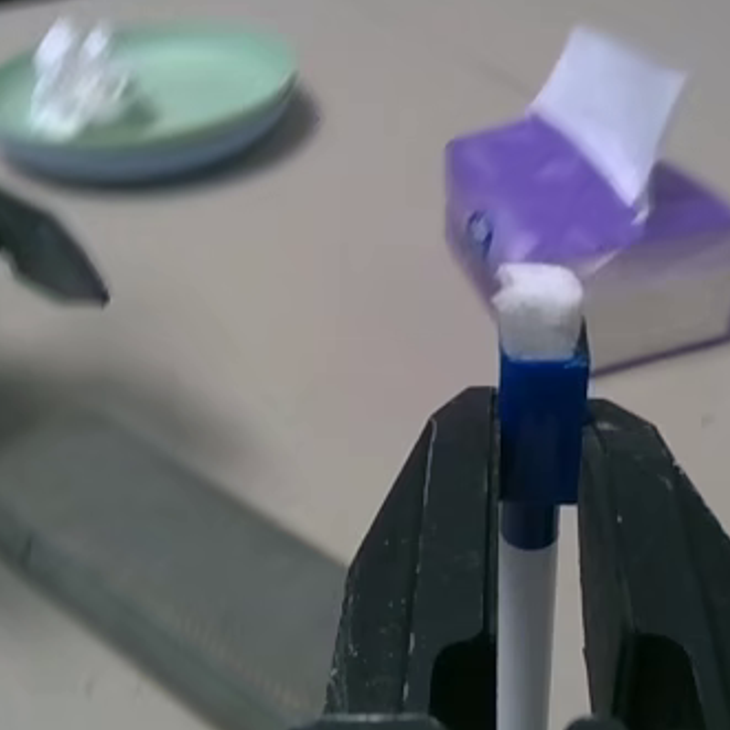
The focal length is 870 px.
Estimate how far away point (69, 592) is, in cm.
26.6
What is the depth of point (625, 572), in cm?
8.8
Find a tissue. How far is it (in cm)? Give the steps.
Pixel: (80, 80)
Edges: (36, 79), (129, 79)
Span in the image = 129 - 36 = 93 px
Actual span ~ 5.3 cm
Depth = focal length * actual span / span in the image = 870 * 5.3 / 93 = 49.6 cm
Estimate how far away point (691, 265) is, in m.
0.36
